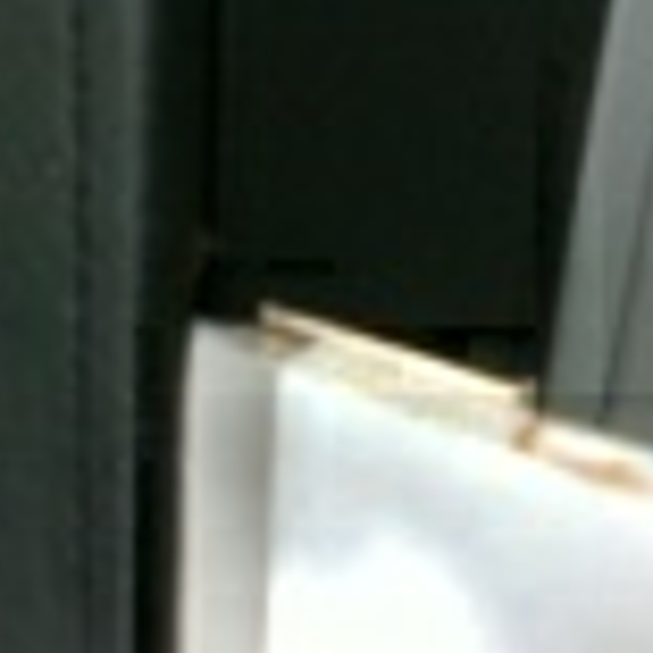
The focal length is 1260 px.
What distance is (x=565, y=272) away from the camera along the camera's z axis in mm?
110

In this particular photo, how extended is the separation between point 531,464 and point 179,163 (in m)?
0.03

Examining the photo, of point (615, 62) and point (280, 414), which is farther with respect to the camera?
point (615, 62)

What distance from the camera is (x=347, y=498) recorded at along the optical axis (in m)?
0.07

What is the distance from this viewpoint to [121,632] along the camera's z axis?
0.10 meters

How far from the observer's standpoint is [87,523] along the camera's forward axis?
94mm

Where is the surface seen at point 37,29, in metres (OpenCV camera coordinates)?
(-0.018, -0.018, 0.083)

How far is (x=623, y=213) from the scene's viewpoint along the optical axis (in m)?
0.11

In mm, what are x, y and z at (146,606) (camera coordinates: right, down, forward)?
(-13, 21, 93)

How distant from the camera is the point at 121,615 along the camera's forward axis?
0.09 meters

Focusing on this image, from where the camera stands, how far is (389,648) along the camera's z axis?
0.08 m

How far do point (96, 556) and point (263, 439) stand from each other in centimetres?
1.9

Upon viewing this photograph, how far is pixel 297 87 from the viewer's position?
0.08 metres

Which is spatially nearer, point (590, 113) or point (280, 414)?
point (280, 414)

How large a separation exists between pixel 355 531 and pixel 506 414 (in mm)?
12

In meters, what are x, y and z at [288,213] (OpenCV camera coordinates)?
(-0.003, -0.008, 0.088)

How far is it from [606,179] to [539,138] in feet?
0.04

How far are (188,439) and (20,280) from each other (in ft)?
0.06

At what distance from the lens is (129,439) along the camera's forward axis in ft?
0.29
